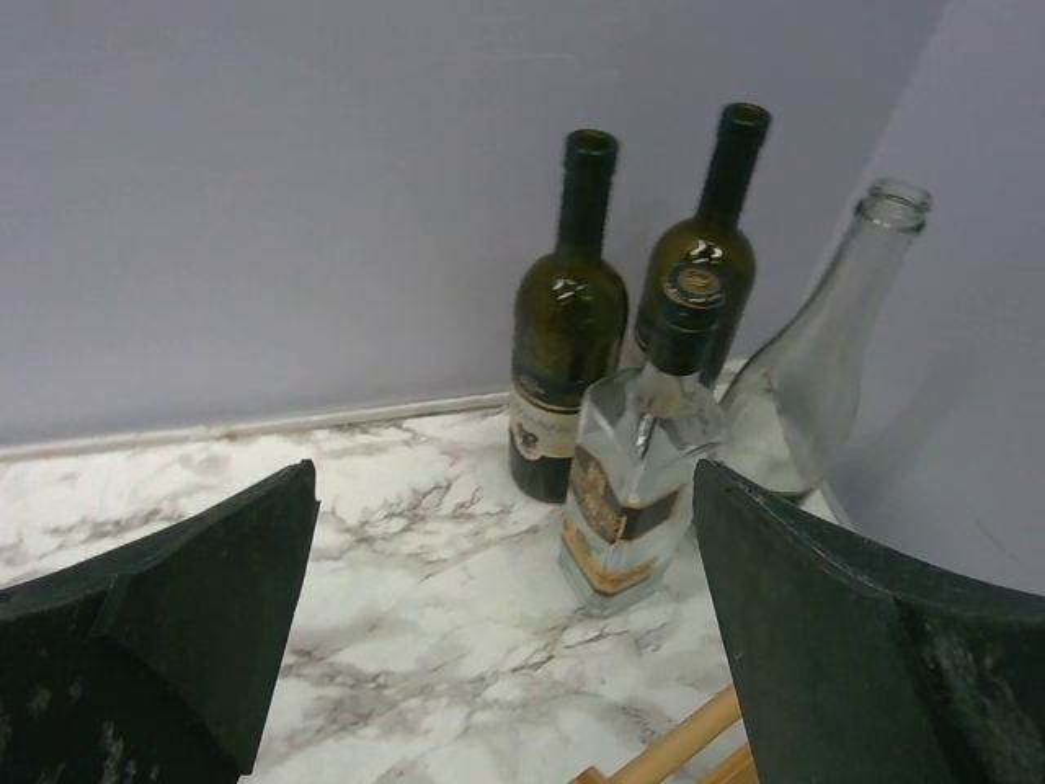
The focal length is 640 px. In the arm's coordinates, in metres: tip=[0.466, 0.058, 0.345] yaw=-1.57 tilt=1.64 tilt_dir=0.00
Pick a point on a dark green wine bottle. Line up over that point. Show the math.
Dark green wine bottle: at (572, 298)
Going straight down, the gripper lands: below the image
Gap right in the image ≈ 0.035 m
Gap up in the image ≈ 0.223 m
Image right, in the arm's axes = (cos(yaw), sin(yaw)) = (cos(-1.57), sin(-1.57)) = (0.001, -1.000)
Image up, in the arm's axes = (-sin(yaw), cos(yaw)) = (1.000, 0.001)
Move = gap right × image right + gap up × image up = 0.035 × (0.001, -1.000) + 0.223 × (1.000, 0.001) = (0.223, -0.035) m
New position = tip + move = (0.466, 0.058) + (0.223, -0.035) = (0.689, 0.023) m
Length of the move = √(0.223² + (-0.035)²) = 0.226 m
Lined up to begin with (within 0.02 m)? 0.226 ≥ 0.02, so no
